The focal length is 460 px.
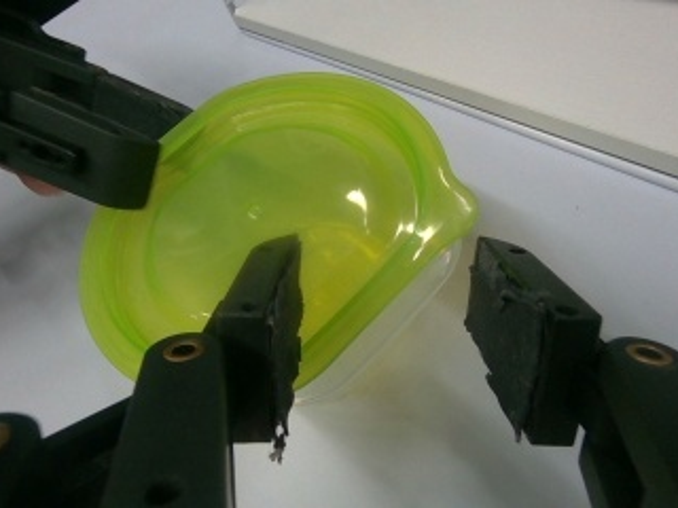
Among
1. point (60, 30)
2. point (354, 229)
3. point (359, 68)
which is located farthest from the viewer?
point (60, 30)

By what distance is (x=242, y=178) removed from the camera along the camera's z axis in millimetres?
134

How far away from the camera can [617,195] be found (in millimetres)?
165

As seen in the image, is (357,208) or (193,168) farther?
(193,168)

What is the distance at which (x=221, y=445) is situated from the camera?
51mm

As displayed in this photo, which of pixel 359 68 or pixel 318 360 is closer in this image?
pixel 318 360

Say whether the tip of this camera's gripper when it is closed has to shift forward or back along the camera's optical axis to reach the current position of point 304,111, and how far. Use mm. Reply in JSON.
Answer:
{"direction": "forward", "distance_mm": 24}

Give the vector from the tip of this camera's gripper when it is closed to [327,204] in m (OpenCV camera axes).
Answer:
(-0.012, -0.019, 0.003)

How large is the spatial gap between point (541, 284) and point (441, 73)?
15.4 cm

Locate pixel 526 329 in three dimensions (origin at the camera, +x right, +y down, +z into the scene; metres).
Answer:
(0.031, 0.012, 0.076)

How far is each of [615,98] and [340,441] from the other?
159mm

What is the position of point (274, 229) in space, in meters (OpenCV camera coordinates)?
(-0.017, -0.006, 0.119)

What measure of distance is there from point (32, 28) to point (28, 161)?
10.0 cm

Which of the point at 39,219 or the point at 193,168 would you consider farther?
the point at 39,219

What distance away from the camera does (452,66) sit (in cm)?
20.6

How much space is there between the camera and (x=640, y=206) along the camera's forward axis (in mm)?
160

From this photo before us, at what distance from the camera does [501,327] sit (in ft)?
0.28

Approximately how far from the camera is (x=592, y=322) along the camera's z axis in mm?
69

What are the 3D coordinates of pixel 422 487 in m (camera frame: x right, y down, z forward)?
(0.024, 0.068, 0.132)

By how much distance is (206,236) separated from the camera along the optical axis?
0.12 meters

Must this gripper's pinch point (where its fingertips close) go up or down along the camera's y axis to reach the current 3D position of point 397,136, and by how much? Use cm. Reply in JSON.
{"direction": "up", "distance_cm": 3.4}

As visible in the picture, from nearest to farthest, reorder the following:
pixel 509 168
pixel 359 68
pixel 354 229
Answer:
1. pixel 354 229
2. pixel 509 168
3. pixel 359 68

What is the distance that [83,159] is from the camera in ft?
0.36

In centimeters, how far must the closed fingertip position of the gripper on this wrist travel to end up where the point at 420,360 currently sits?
5.3

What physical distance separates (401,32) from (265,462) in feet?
0.67

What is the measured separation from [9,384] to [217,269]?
0.477 ft

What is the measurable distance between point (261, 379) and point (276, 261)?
2.5 centimetres
